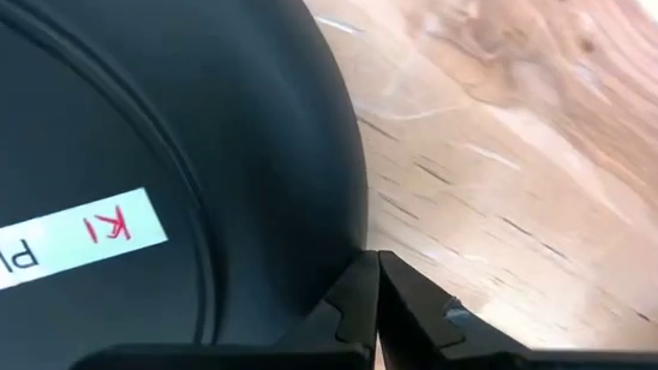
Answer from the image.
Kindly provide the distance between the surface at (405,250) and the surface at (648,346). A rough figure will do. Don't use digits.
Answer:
Ten centimetres.
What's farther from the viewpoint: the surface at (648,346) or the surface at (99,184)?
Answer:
The surface at (648,346).
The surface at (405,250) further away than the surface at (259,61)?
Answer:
Yep.
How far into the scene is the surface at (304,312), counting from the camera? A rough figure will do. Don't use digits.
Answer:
Eleven centimetres.
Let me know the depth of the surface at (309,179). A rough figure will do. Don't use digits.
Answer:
Ten centimetres.
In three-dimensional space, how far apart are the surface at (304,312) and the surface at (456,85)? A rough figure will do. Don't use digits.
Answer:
Seven centimetres.
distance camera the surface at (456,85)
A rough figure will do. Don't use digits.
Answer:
Ten centimetres.
